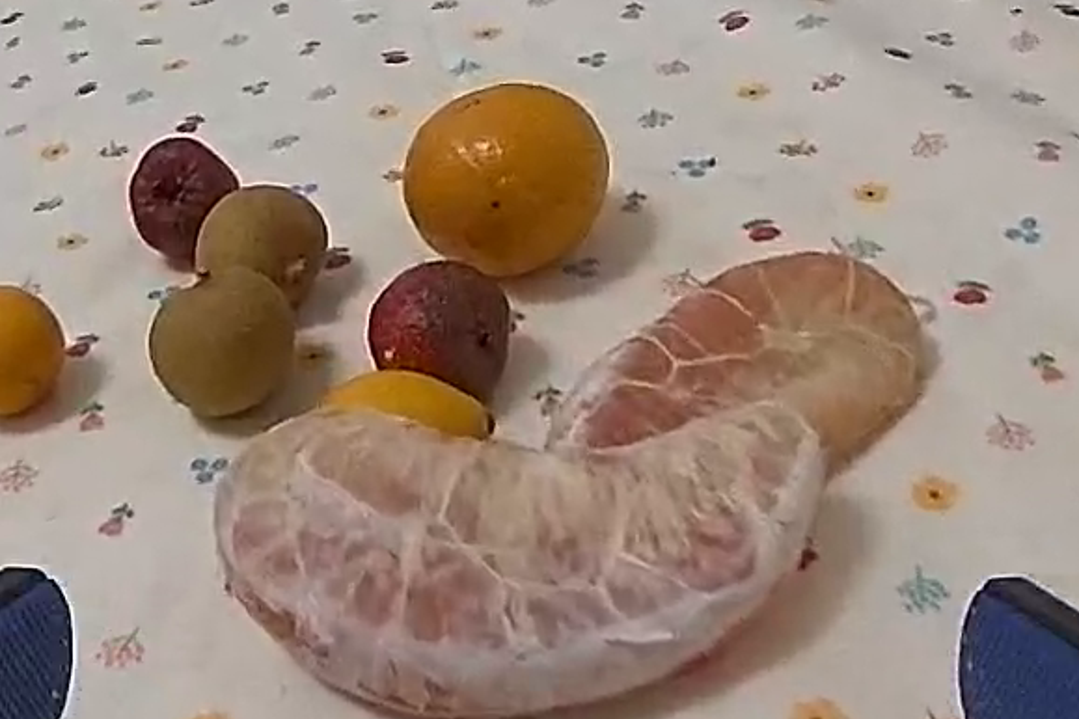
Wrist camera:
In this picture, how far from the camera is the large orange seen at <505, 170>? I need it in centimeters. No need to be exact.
26
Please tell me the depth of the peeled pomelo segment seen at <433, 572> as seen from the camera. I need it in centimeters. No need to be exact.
19
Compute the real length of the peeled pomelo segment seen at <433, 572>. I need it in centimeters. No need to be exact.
8
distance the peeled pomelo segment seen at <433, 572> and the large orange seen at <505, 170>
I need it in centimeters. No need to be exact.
9
